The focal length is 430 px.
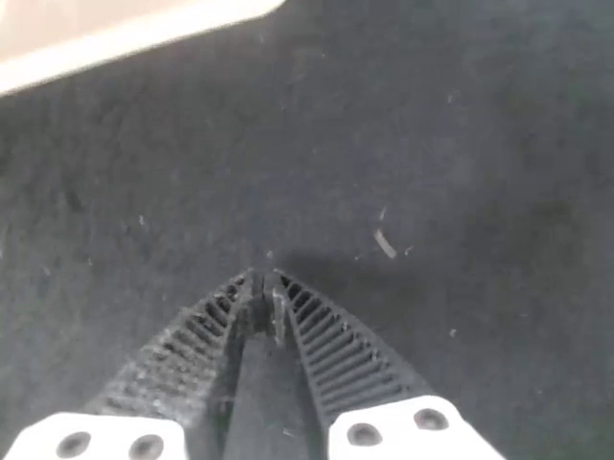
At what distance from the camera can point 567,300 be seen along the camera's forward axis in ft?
0.434

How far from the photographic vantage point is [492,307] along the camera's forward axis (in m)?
0.132

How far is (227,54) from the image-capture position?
143mm

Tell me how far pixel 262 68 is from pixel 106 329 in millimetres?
96

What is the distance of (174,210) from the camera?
13.8 cm

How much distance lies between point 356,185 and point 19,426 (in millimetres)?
127

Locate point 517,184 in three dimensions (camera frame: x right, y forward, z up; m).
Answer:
(0.067, 0.137, 0.012)

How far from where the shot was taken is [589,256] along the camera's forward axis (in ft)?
0.440

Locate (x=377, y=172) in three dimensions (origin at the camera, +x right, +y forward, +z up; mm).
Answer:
(24, 138, 16)

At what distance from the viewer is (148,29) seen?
0.139 metres

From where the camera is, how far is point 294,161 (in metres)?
0.139

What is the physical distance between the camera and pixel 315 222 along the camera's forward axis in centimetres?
13.6

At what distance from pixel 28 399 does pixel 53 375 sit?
10 mm

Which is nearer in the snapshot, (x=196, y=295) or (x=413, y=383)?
(x=413, y=383)

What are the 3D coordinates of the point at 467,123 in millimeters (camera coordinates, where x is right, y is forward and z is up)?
(53, 139, 32)

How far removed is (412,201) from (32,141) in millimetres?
123

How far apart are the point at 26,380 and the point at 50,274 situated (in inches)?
1.30

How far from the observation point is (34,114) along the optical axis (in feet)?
0.467

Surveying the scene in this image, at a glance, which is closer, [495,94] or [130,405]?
[130,405]

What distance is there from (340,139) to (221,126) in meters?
0.038

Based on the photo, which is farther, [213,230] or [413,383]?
[213,230]
